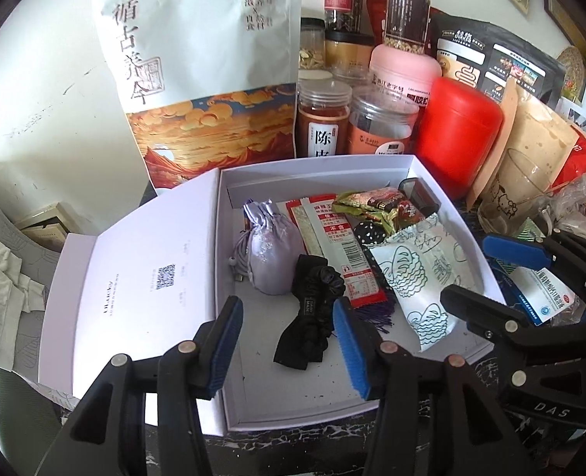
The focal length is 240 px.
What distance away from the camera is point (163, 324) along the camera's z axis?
0.469 ft

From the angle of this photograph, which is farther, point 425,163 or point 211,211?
point 425,163

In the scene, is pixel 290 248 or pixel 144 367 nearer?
pixel 144 367

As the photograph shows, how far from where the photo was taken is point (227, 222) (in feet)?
0.75

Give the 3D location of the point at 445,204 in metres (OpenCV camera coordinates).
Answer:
(0.159, -0.035, 0.209)

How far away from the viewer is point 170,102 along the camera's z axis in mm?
171

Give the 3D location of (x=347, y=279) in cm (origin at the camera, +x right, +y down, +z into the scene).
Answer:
(4.8, 3.7, 20.4)

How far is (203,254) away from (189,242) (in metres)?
0.02

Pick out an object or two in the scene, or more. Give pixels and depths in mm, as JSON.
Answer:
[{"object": "black scrunchie", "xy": [311, 312], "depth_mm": 179}, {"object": "red sachet", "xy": [330, 238], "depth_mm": 232}, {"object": "lilac pouch", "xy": [268, 254], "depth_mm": 179}, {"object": "white box", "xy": [315, 169], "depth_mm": 249}]

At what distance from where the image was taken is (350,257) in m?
0.22

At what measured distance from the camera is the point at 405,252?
159 millimetres

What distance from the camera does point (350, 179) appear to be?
264 millimetres

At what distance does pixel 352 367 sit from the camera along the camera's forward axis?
77 millimetres

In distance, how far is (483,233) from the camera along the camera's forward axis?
25.3 cm

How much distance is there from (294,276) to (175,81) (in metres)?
0.20

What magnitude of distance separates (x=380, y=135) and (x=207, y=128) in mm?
185

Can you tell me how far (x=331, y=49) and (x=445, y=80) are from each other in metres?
0.17

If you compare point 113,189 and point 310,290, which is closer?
point 310,290
